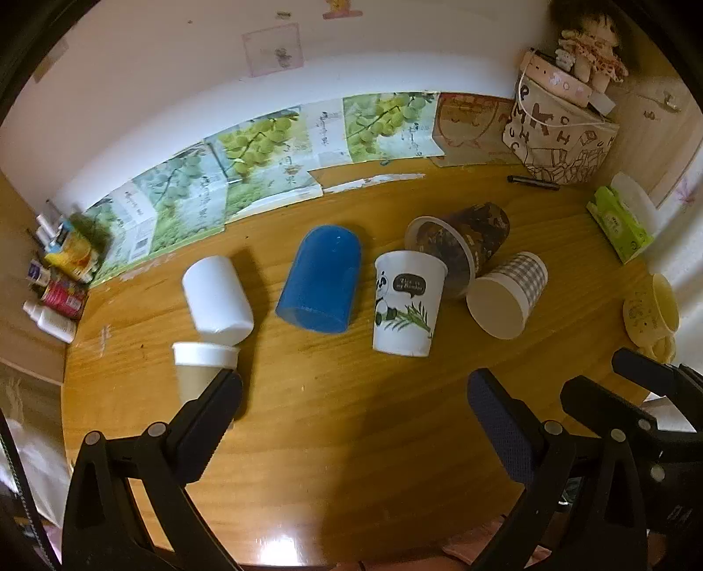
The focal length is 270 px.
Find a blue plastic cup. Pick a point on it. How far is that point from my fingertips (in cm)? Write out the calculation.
Where the fingertips would meet: at (351, 363), depth ≈ 13.1 cm
Blue plastic cup: at (323, 280), depth ≈ 24.6 cm
Forward = object depth − fingertip depth = 24.6 − 13.1 = 11.5 cm
Right of the fingertips ≈ -2.6 cm
Down from the fingertips ≈ -4.7 cm
Total distance = √(forward² + right² + down²) = √(11.5² + (-2.6)² + (-4.7)²) = 12.7 cm
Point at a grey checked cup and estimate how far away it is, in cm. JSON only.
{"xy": [510, 294], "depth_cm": 21.4}
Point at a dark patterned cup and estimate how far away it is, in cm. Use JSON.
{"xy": [466, 241], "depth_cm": 22.8}
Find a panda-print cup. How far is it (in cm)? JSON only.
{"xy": [406, 303], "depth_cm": 22.6}
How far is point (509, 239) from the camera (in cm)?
31.9
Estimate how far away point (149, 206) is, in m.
0.372
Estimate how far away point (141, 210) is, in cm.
37.1
